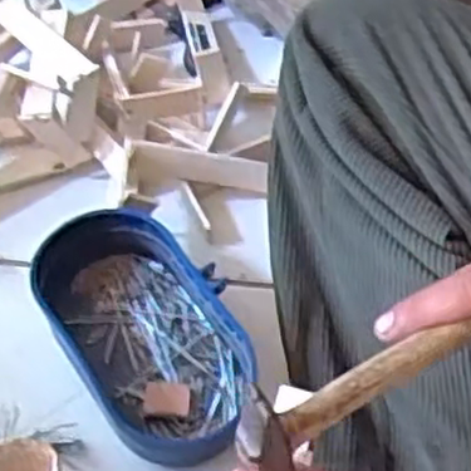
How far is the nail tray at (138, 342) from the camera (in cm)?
51.5
